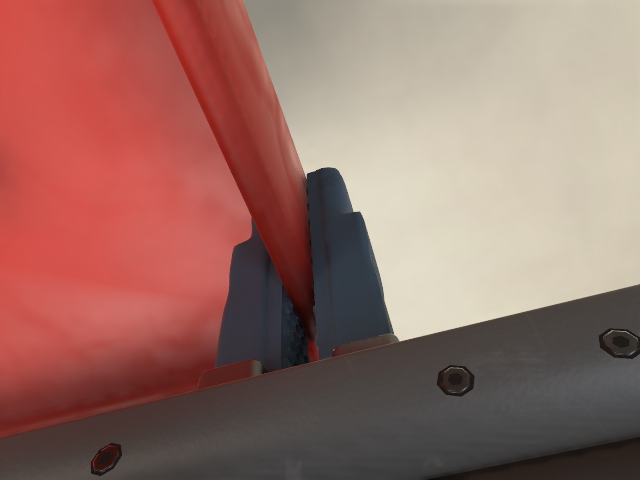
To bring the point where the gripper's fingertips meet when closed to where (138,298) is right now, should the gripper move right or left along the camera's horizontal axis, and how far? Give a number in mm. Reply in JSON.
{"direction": "left", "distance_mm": 63}

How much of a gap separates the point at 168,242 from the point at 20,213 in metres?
0.047

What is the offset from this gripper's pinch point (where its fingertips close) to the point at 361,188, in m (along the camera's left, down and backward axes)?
(-0.030, -0.018, -0.128)

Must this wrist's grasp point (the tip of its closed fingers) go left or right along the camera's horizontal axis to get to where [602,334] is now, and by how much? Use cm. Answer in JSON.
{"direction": "right", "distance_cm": 4.1}

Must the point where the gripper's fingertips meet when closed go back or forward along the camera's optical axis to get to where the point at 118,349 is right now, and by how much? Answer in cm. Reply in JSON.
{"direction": "forward", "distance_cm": 3.7}

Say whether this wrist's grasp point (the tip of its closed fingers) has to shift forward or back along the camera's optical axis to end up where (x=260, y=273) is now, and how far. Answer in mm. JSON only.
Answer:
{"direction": "back", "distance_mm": 42}

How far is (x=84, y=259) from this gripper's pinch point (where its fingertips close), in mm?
80

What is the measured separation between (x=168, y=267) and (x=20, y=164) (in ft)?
0.181

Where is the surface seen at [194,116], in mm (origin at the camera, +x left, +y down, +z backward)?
(36, -36, -135)

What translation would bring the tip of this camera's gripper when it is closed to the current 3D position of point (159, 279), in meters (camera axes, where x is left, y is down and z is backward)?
(0.053, 0.027, -0.016)

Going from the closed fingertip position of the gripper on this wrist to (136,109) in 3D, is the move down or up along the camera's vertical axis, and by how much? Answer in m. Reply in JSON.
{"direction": "up", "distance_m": 0.024}

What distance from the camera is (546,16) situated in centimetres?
23.1

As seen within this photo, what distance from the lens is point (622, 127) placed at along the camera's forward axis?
0.268 meters

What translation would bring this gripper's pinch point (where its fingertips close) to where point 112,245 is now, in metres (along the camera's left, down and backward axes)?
(0.066, 0.015, -0.006)

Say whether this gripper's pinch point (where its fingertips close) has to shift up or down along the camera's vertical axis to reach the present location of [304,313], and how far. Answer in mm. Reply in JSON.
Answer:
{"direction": "down", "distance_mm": 30}

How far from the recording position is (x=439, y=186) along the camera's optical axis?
28.4 cm

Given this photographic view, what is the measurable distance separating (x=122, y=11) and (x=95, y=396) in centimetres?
16.3

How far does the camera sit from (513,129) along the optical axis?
265 mm

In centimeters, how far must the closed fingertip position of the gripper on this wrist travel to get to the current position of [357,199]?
13.6

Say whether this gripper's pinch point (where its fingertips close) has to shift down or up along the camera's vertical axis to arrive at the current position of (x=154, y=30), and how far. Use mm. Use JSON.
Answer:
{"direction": "up", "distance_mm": 42}
